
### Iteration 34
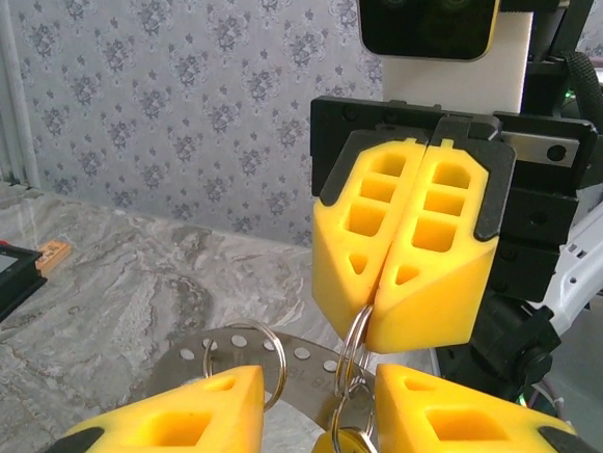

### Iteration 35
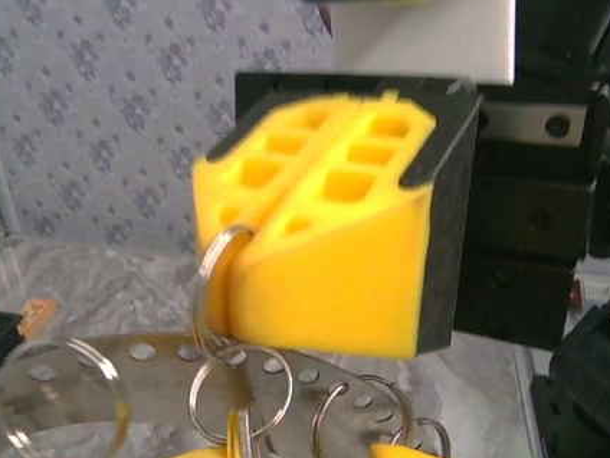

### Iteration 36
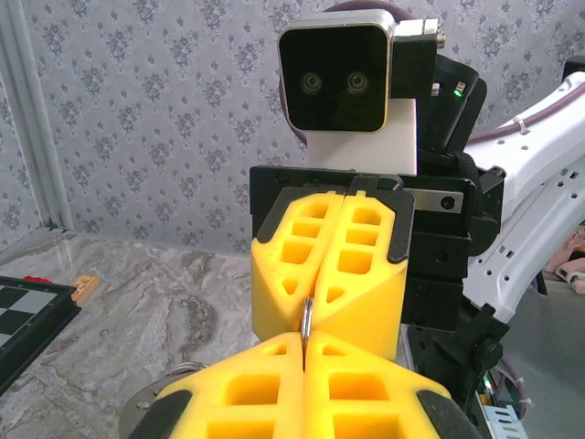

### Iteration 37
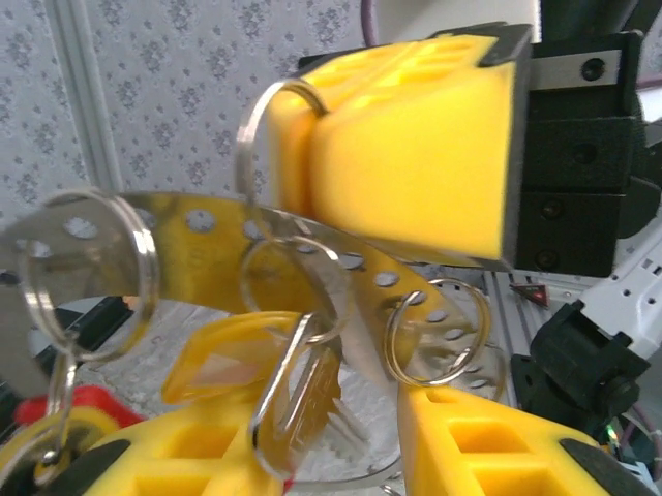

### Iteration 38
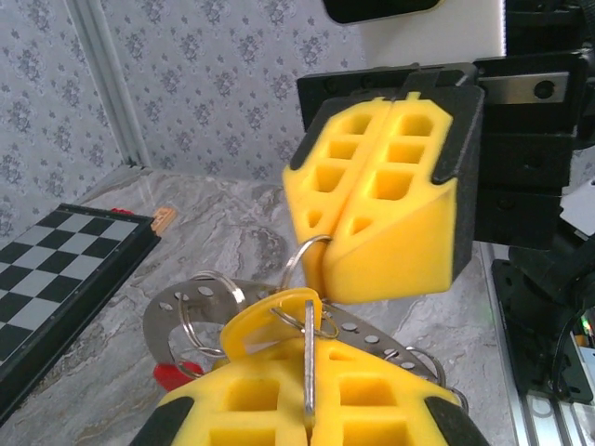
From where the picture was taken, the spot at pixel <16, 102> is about 23.0 inches away.
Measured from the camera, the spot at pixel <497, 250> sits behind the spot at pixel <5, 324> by 5.4 inches.
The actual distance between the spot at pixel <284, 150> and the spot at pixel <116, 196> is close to 13.4 inches.
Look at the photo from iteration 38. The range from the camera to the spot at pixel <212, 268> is 21.1 inches.
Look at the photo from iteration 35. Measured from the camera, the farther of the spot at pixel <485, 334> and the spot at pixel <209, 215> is the spot at pixel <485, 334>.
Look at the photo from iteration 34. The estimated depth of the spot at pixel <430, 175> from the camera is 4.6 inches.
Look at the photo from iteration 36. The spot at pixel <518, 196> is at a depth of 11.9 inches.
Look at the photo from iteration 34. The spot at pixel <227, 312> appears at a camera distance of 20.6 inches.
